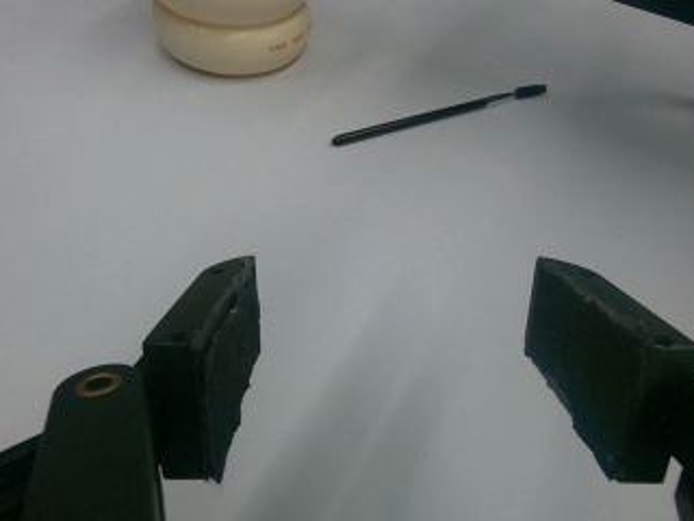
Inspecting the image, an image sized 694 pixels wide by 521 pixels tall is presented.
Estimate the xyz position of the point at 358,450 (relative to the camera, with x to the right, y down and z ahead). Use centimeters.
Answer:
(0.4, 7.0, 17.2)

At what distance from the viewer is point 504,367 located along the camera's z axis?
0.652 ft

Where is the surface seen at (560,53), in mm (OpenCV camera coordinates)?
(168, -163, 367)

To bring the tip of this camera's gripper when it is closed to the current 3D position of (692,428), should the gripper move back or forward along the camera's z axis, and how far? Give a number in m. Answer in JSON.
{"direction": "back", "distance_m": 0.046}

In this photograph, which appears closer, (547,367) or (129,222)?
(547,367)

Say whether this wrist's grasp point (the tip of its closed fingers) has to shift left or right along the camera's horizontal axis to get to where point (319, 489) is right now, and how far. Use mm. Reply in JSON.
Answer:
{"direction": "left", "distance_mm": 21}

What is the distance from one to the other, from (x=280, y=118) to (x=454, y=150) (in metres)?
0.106

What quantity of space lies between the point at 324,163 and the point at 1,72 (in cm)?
20.3

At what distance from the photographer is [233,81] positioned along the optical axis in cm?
30.0

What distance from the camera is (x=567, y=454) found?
179mm

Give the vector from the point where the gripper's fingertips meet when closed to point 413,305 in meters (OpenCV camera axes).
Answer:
(0.019, 0.013, 0.100)

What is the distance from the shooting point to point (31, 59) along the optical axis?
0.292m

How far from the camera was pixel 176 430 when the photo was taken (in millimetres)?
71

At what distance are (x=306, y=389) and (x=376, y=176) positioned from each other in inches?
5.00

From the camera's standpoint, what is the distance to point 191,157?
0.254 meters

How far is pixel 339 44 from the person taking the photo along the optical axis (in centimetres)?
33.9

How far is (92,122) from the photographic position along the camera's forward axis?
26.3 centimetres

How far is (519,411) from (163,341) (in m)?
0.160

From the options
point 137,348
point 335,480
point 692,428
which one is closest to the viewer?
point 692,428

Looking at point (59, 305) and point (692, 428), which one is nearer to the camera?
point (692, 428)

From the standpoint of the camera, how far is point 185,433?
0.071m

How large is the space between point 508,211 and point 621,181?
0.280 ft

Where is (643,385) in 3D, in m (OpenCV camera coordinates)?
(0.044, 0.019, 0.069)

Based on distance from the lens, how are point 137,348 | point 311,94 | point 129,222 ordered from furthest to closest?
point 311,94 > point 129,222 > point 137,348

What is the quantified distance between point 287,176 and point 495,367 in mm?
142

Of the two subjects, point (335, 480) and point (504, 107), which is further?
point (504, 107)

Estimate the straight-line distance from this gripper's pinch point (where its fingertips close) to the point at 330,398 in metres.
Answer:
0.085
